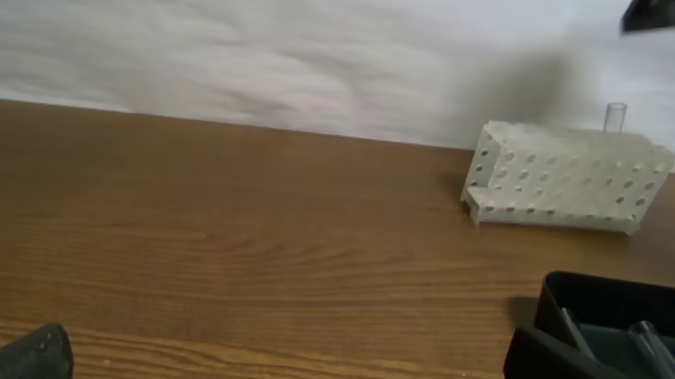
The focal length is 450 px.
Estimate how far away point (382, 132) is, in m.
0.626
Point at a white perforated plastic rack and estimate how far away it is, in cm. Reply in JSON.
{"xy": [572, 178], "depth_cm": 44.2}
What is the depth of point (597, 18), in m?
0.535
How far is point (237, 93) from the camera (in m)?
0.609
